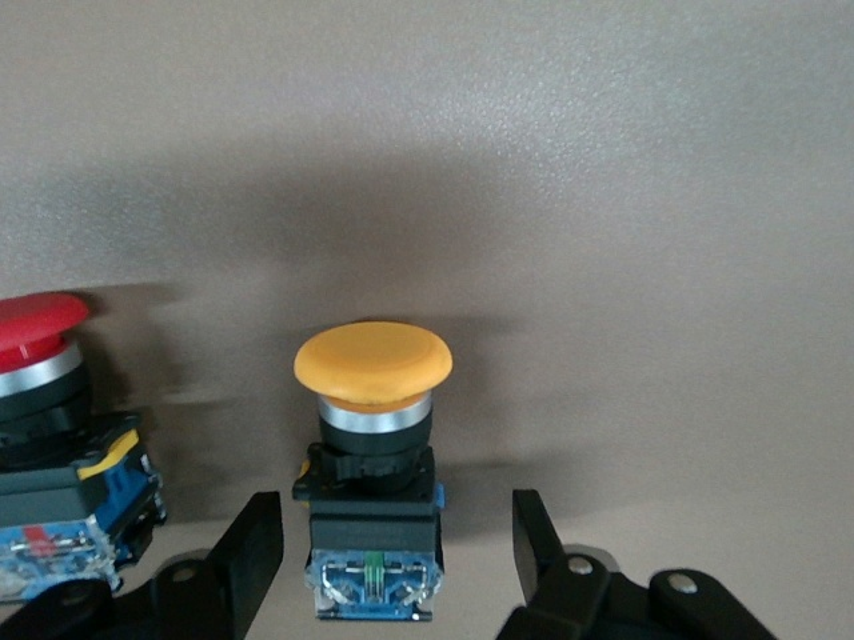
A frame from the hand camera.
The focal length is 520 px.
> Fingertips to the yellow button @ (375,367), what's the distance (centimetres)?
6.3 cm
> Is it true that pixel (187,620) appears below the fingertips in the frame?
yes
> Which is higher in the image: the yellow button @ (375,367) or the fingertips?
the yellow button @ (375,367)
